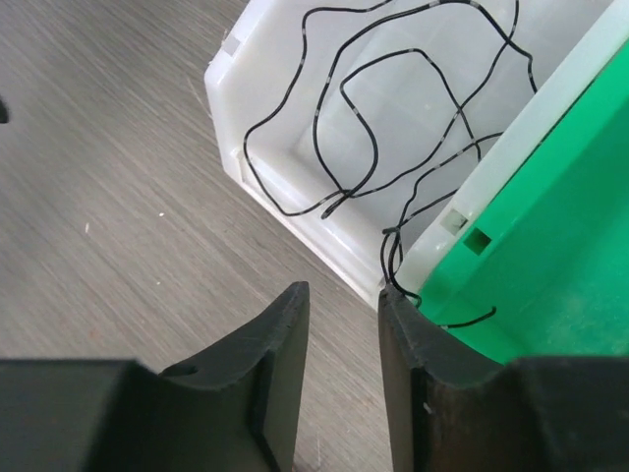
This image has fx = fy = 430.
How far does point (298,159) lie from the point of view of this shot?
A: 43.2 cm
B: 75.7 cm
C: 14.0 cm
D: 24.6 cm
D
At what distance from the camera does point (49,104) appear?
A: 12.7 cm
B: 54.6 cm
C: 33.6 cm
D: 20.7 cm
C
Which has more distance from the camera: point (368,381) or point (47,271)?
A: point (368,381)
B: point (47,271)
B
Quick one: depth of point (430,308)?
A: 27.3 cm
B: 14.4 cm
B
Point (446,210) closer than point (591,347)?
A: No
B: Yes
B
